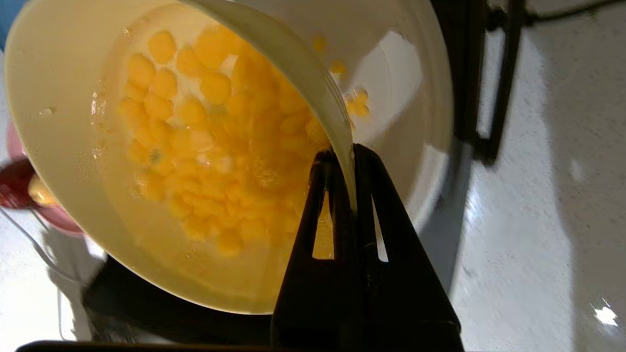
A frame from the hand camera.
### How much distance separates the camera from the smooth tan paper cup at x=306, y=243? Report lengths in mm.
This photo doesn't show any smooth tan paper cup.

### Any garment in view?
no

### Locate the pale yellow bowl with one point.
x=67, y=106

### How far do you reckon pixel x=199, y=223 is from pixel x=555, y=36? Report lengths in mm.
roughly 301 mm

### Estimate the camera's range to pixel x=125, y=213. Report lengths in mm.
Depth: 196 mm.

